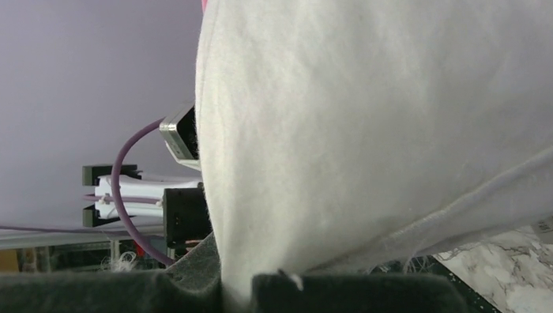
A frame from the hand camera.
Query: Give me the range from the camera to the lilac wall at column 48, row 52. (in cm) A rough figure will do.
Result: 68 centimeters
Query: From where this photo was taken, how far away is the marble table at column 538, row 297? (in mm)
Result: 329 millimeters
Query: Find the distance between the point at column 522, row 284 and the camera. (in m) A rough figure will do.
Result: 0.34 meters
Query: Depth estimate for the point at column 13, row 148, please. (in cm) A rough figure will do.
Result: 72 centimeters
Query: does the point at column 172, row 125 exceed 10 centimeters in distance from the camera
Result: yes
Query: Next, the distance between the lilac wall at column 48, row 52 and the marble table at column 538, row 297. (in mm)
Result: 866 millimeters
